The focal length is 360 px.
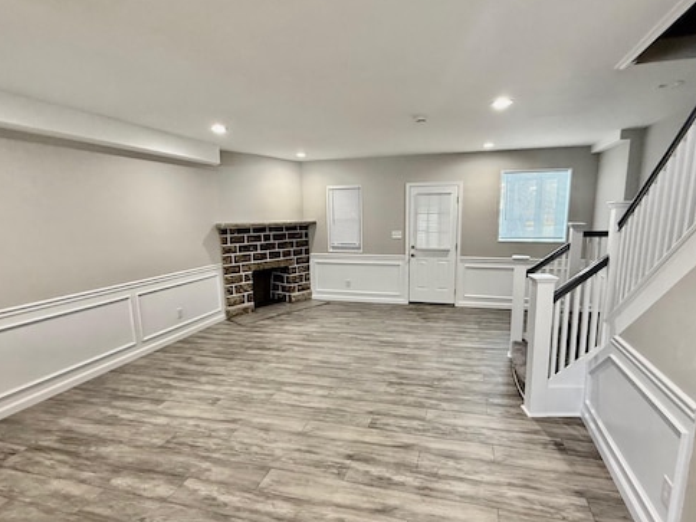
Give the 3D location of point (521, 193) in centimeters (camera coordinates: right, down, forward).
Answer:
(275, -105, 555)

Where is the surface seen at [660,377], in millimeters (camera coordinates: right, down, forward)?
(1484, 553, 1581)

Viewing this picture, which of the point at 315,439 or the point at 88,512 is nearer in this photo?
the point at 88,512

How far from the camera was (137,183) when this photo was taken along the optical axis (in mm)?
4175

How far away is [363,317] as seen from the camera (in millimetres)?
5549

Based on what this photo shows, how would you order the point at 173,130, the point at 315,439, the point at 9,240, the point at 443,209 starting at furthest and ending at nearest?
the point at 443,209 → the point at 173,130 → the point at 9,240 → the point at 315,439

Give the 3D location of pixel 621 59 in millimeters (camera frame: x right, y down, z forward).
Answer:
(1668, -1215, 2133)

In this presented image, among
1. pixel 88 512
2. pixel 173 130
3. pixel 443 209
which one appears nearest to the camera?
pixel 88 512

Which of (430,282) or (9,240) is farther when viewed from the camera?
(430,282)

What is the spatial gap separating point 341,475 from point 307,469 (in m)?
0.22

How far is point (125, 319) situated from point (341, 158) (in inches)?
160

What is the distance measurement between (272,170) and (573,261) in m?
4.65

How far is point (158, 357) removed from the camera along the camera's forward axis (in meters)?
4.20

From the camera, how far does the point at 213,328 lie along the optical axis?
518 cm

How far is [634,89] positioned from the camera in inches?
105

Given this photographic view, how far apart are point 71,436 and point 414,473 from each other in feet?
8.08

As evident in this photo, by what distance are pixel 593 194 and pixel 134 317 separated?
6240mm

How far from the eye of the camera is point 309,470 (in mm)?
2184

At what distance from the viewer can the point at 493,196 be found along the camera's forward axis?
5643mm

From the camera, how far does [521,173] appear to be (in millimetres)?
5491

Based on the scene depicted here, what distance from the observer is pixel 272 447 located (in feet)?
7.99

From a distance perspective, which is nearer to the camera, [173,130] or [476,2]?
[476,2]

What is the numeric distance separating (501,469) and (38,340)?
151 inches
